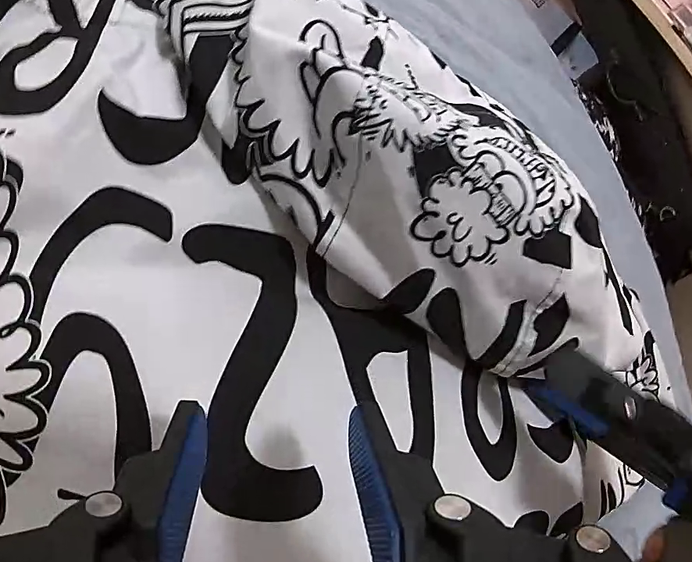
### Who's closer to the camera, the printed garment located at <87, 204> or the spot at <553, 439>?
It's the printed garment located at <87, 204>.

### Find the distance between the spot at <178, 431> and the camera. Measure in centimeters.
I'd estimate 9.8 centimeters.

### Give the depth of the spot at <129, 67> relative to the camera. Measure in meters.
Somewhere near 0.189 meters.

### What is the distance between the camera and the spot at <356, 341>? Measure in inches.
That's 7.7 inches.

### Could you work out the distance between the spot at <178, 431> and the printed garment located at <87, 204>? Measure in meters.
I'd say 0.100 meters.

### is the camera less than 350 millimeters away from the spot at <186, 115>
Yes.

